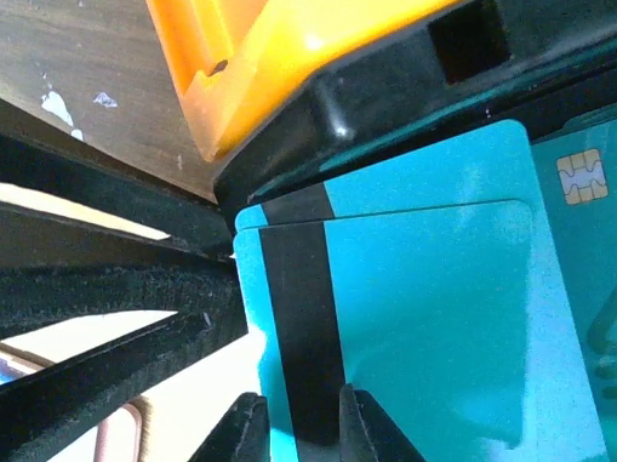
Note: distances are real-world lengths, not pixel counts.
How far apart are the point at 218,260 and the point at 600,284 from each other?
3.41 inches

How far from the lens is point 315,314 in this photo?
3.47 inches

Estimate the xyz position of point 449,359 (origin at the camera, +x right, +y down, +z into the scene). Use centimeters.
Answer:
(2.6, 2.4, 8.7)

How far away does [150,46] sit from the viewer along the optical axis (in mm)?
144

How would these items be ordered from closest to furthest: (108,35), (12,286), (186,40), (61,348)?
(12,286) → (186,40) → (108,35) → (61,348)

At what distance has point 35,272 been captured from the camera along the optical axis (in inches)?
2.52

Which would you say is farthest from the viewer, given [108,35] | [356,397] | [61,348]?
[61,348]

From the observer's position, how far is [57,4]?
150mm

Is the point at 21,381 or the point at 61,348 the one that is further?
the point at 61,348

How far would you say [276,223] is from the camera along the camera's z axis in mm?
86

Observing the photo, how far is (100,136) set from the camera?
6.06 inches

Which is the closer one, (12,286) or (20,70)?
(12,286)

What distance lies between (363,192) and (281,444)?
0.052 meters

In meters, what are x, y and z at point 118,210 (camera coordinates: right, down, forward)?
(-0.042, -0.004, 0.104)

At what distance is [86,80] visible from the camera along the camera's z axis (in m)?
0.152

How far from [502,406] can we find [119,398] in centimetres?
7.4

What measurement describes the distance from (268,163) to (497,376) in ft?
0.189

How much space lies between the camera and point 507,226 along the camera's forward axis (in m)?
0.084

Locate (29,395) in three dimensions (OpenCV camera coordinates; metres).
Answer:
(-0.053, 0.032, 0.088)

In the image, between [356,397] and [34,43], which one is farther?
[34,43]

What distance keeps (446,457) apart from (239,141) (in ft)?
0.239

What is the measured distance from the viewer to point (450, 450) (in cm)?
9.0

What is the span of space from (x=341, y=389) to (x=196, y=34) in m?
0.079
